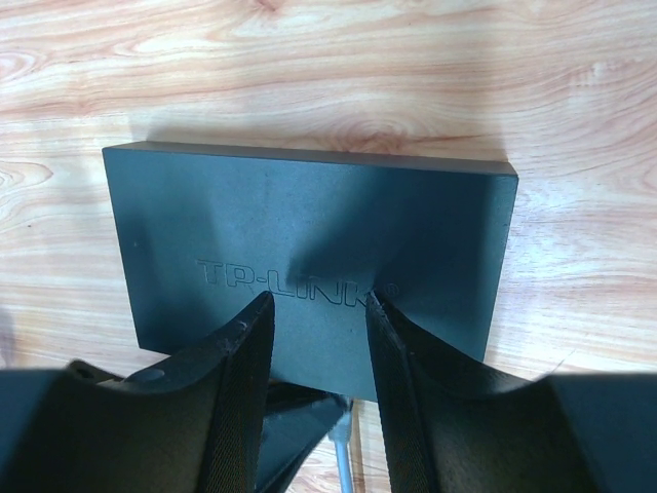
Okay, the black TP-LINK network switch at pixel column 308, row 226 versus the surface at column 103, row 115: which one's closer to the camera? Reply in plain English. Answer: Between the black TP-LINK network switch at pixel column 308, row 226 and the surface at column 103, row 115, the lens is nearest to the black TP-LINK network switch at pixel column 308, row 226.
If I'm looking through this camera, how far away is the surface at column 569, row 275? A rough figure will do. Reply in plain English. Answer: Judging by eye, the surface at column 569, row 275 is 6 in from the camera.
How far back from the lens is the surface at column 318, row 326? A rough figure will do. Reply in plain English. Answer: From the viewpoint of this photo, the surface at column 318, row 326 is 6 in away.
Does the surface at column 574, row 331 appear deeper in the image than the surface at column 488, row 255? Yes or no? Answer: yes
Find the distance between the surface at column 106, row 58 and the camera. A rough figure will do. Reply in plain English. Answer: The estimated depth of the surface at column 106, row 58 from the camera is 7 in.
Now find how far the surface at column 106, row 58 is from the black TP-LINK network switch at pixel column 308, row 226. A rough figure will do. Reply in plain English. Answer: A string stretched from the black TP-LINK network switch at pixel column 308, row 226 to the surface at column 106, row 58 would measure 5 in.
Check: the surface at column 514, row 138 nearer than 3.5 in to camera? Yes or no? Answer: no
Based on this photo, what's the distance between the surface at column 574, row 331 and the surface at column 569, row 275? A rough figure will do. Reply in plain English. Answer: Measured point to point, the surface at column 574, row 331 and the surface at column 569, row 275 are 1 in apart.
